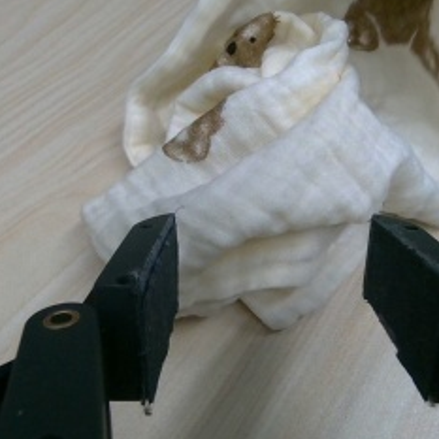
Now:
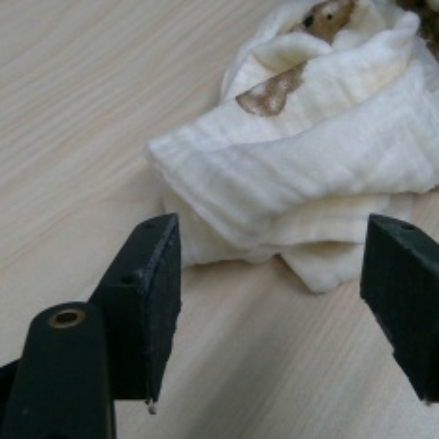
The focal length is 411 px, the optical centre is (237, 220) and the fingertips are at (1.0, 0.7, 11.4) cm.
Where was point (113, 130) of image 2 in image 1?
[80, 127]
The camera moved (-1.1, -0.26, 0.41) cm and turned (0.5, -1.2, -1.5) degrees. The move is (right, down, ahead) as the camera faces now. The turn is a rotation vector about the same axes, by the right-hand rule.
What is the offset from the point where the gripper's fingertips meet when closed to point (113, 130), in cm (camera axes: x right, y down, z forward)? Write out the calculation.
Same point in image 1: (80, 127)
Lens distortion: small, but the parallax is too slight for a reliable depth
Estimated depth ≈ 18.6 cm
Right of the camera = (x - centre x) · depth / focal length = (113 - 237) · 18.6 / 411 = -5.6 cm
Down from the camera = (y - centre y) · depth / focal length = (130 - 220) · 18.6 / 411 = -4.1 cm
From the fingertips = (right, down, depth) - fingertips = (-5.6, -4.1, 18.6) - (1.0, 0.7, 11.4) = (-6.6, -4.8, 7.2) cm
Would the fingertips close on that exact spot? no
